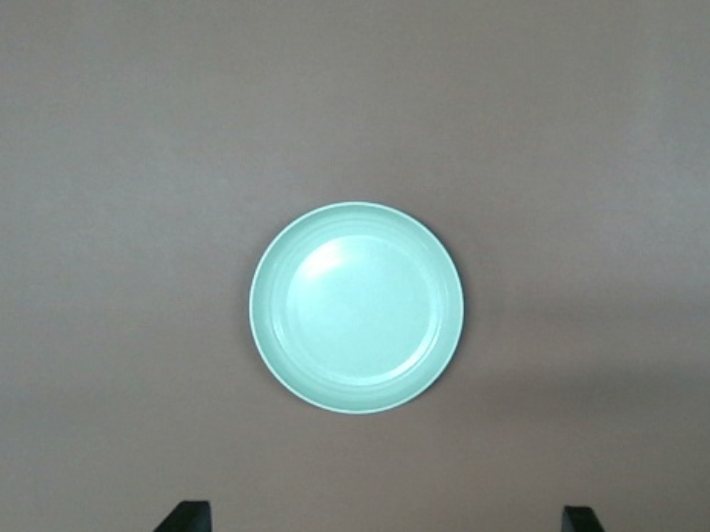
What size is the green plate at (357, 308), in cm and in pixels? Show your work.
Real size ≈ 20.1 cm
Opposite edges: (248, 308), (464, 308)
Size in pixels = 464 − 248 = 216 px
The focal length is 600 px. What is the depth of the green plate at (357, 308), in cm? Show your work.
Depth = focal length × real size ÷ size in pixels = 600 × 20.1 ÷ 216 = 55.8 cm
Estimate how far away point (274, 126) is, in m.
0.56
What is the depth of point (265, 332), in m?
0.56
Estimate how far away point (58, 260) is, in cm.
56.0
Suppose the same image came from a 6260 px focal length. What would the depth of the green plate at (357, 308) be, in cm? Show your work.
Depth = focal length × real size ÷ size in pixels = 6260 × 20.1 ÷ 216 = 582.5 cm
